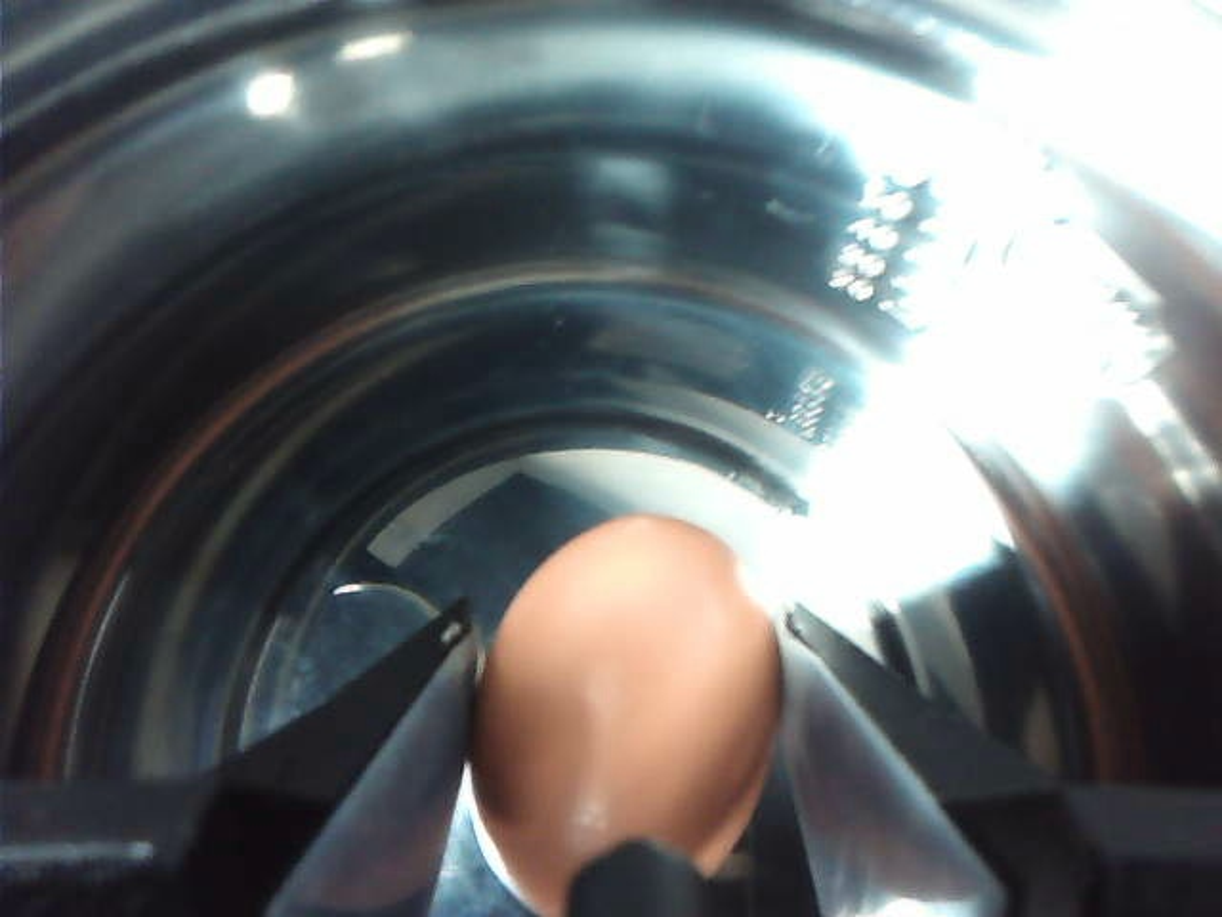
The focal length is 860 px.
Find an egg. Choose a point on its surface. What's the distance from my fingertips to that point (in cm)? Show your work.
Where the fingertips would meet: pixel (625, 621), depth ≈ 13.4 cm
Egg: pixel (631, 702), depth ≈ 10.1 cm
Ahead = object depth − fingertip depth = 10.1 − 13.4 = -3.3 cm
Right of the fingertips ≈ 0.1 cm
Down from the fingertips ≈ 0.3 cm
Straight-line distance = √(ahead² + right² + down²) = √((-3.3)² + 0.1² + 0.3²) = 3.3 cm
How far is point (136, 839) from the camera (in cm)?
5.3
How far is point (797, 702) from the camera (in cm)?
11.4
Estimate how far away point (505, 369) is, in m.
0.20
